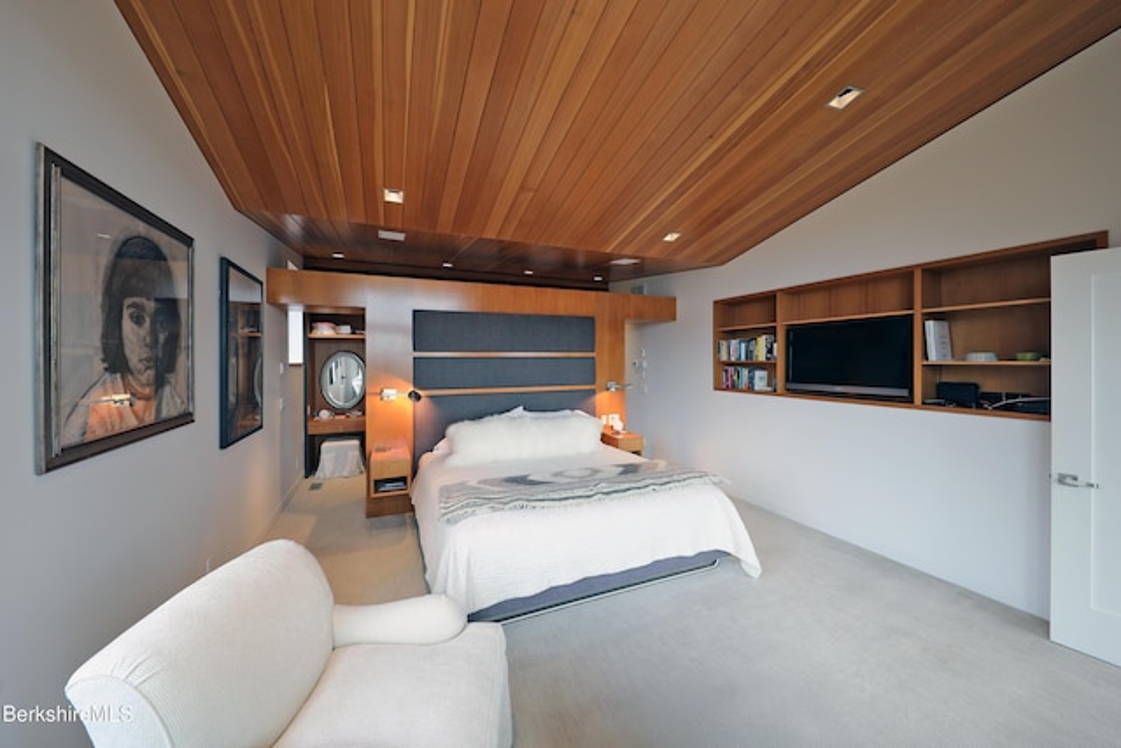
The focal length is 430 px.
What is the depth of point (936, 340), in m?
2.980
